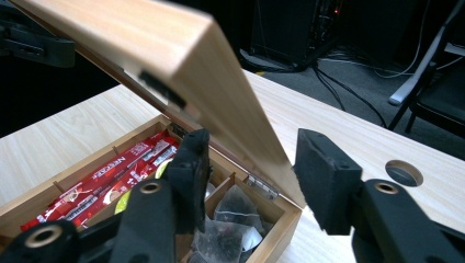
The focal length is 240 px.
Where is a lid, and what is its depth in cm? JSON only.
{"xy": [154, 38], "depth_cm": 4.6}
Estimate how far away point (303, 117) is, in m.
0.450
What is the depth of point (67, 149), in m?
0.393
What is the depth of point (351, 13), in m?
1.708
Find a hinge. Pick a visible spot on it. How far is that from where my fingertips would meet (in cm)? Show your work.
Where the fingertips would meet: at (250, 145), depth ≈ 11.2 cm
Hinge: at (259, 185), depth ≈ 25.3 cm
Forward = object depth - fingertip depth = 25.3 - 11.2 = 14.1 cm
Right of the fingertips ≈ 2.0 cm
Down from the fingertips ≈ 5.1 cm
Distance = sqrt(forward^2 + right^2 + down^2) = sqrt(14.1^2 + 2.0^2 + 5.1^2) = 15.1 cm
